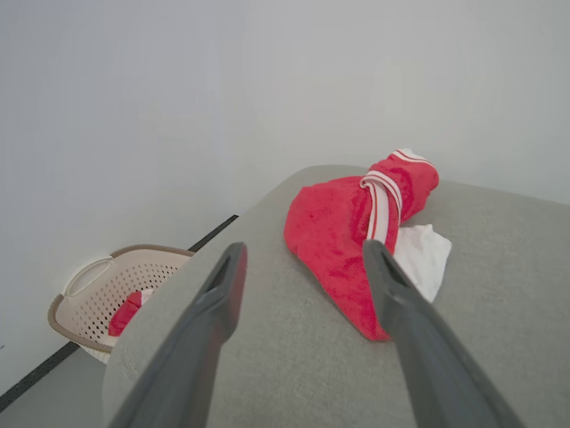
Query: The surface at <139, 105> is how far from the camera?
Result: Roughly 77.5 cm from the viewpoint.
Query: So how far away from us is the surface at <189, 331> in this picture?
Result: Depth: 7.0 cm.
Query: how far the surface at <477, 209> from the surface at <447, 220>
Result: About 6.5 cm.
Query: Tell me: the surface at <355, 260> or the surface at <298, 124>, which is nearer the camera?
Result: The surface at <355, 260>, by the look of it.
